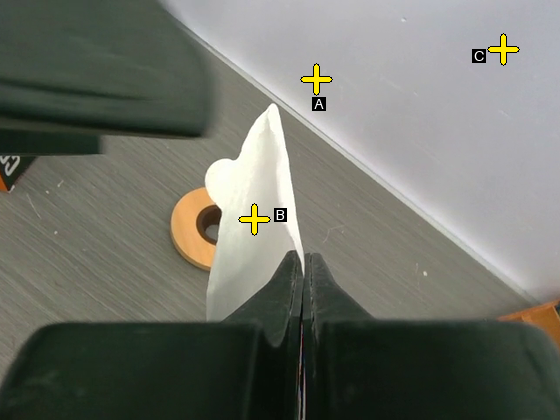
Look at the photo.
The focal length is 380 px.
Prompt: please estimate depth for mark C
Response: 479 millimetres.

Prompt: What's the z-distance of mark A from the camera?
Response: 657 millimetres.

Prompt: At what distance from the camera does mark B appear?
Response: 149 millimetres.

